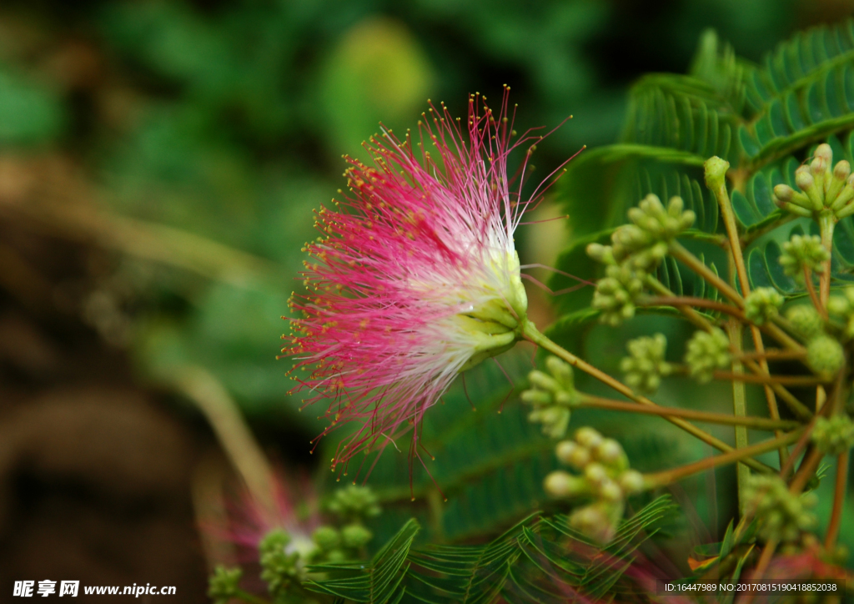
Tell me the distance from the viewpoint to the flower stem near <625, 389>. Use inches. Number only.
Answer: 3.7
Which is of larger size, the pink silk tree flower near <413, 274> or the flower stem near <625, 389>?
Answer: pink silk tree flower
distance from the flower stem near <625, 389> to the pink silk tree flower near <413, 274>? Use inches. Number only.
Answer: 1.3
